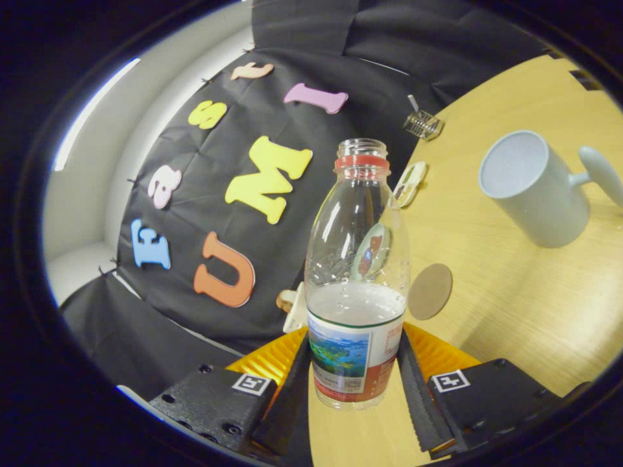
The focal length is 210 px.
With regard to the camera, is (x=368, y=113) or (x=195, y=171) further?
(x=195, y=171)

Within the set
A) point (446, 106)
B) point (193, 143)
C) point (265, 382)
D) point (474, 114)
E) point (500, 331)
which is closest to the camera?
point (265, 382)

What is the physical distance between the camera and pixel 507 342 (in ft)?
0.42

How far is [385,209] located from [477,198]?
0.35 meters

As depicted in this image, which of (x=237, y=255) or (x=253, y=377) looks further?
(x=237, y=255)

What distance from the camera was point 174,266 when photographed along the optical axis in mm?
889

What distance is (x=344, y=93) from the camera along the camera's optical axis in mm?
745

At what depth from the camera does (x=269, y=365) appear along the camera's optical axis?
89mm

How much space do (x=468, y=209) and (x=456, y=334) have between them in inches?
10.60

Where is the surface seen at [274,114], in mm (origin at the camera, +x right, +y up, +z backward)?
(-194, 603, -800)

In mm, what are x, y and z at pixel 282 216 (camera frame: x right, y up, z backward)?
(-111, 72, -802)

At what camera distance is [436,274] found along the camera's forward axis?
335 mm

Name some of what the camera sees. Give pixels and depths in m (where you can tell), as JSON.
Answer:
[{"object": "wooden table", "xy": [534, 305]}, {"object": "bottle", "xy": [357, 286], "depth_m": 0.096}]

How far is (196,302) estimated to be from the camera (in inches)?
34.29

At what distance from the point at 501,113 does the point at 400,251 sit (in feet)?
1.94

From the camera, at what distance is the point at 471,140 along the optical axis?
396mm

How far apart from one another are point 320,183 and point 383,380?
75.4 cm

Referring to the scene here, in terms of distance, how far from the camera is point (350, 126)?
75.5 centimetres
